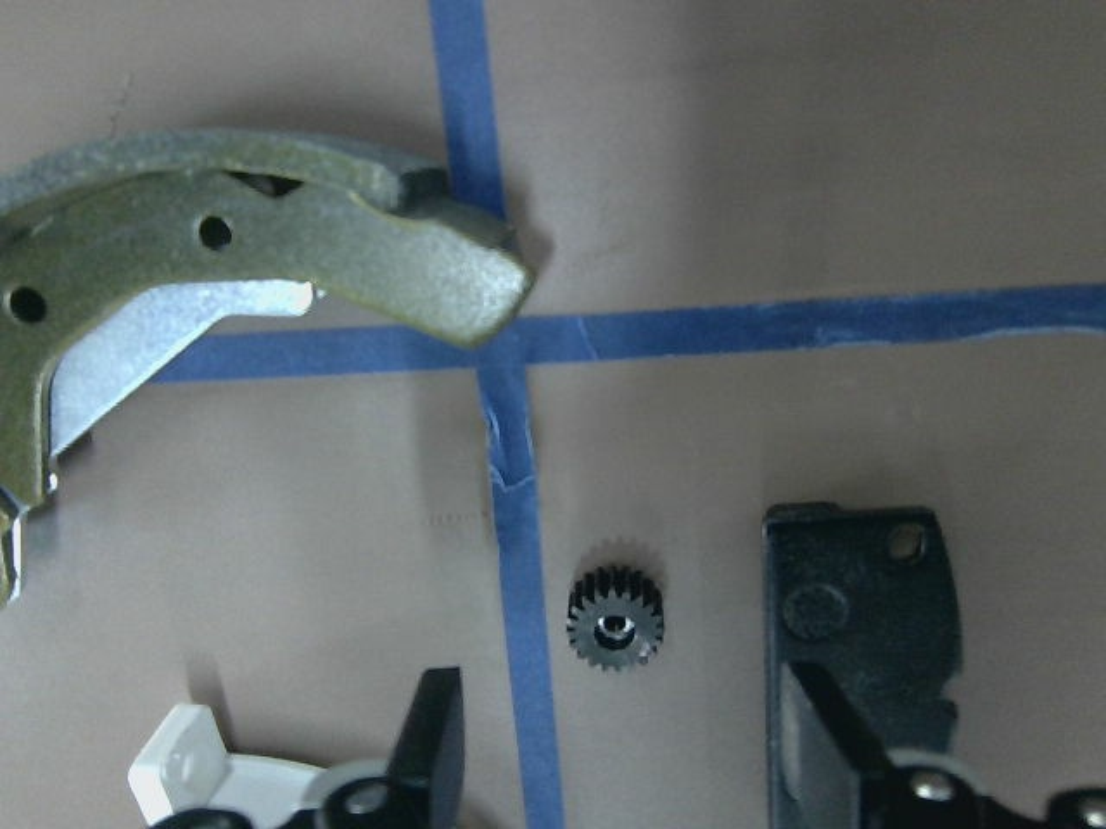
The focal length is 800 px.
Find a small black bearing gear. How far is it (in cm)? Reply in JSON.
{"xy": [616, 617], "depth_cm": 17.9}
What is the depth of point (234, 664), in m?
0.198
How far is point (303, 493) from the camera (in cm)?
18.1
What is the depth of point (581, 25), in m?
0.145
